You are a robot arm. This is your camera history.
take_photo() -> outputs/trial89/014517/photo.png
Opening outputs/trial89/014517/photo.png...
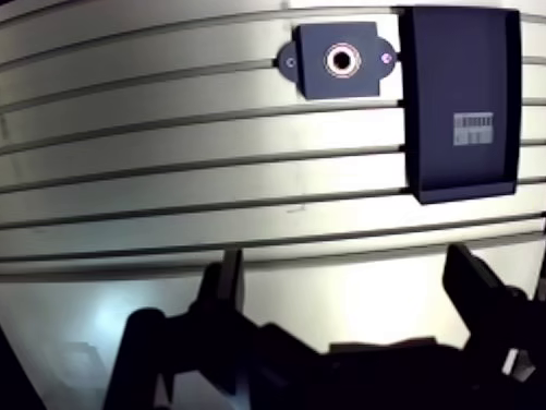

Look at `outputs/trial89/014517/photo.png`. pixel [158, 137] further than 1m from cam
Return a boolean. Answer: False
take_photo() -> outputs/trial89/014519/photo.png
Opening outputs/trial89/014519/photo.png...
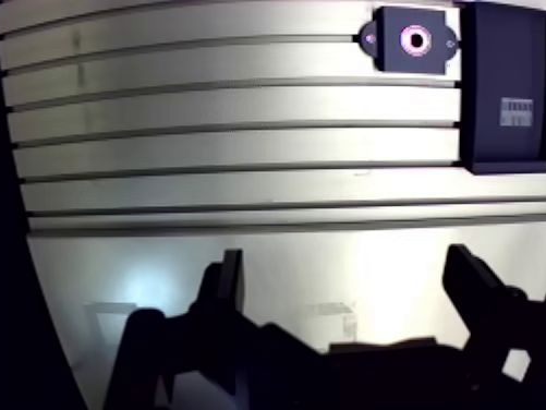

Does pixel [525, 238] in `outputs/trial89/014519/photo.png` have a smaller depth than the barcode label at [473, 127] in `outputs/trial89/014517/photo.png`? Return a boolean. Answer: False
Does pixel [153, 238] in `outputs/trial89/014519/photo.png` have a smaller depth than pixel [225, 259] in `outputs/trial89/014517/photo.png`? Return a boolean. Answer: False
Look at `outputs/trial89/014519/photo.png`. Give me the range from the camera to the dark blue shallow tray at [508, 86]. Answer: 0.448m
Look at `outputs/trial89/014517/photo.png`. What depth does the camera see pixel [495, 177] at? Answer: 0.442m
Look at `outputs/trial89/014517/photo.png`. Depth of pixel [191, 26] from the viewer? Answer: 0.393m
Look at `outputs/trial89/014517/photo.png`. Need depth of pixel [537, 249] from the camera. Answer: 0.479m
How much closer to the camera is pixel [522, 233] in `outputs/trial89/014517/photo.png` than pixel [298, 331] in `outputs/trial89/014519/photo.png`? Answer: 0.090m
